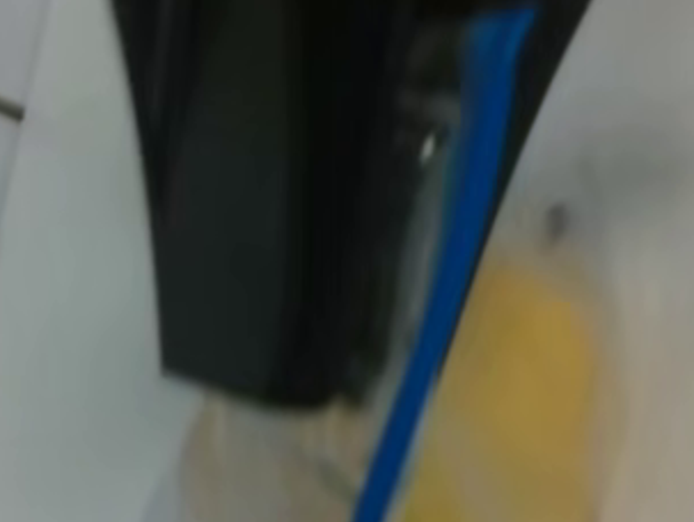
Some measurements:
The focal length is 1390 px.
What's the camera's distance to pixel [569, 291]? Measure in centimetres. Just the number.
31.2
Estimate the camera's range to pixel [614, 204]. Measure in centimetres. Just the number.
31.0
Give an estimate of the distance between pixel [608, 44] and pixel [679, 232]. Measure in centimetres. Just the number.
5.8
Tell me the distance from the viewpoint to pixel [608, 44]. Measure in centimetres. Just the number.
32.9
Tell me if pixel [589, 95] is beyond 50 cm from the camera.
no
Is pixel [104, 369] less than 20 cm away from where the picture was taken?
no
